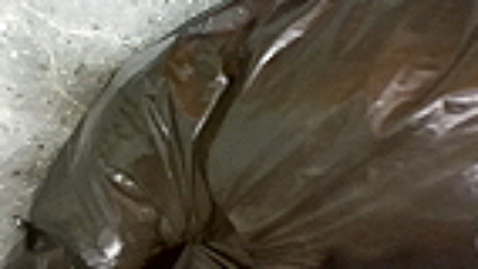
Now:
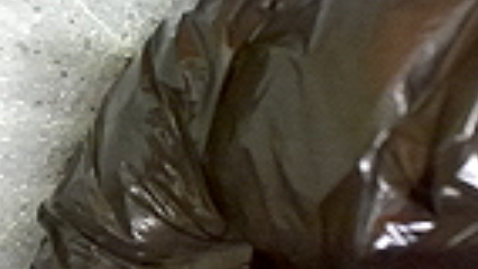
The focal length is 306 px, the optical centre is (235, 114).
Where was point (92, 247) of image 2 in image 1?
out of view
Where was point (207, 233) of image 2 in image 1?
out of view
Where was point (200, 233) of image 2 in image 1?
out of view
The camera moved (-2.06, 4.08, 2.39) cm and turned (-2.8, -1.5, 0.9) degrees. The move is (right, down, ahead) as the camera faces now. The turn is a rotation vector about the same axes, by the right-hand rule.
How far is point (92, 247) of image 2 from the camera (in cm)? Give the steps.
Same point in image 1: out of view, so can't triangulate
Depth ~ 15.7 cm
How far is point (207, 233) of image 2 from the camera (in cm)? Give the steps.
Same point in image 1: out of view, so can't triangulate
Depth ~ 14.3 cm
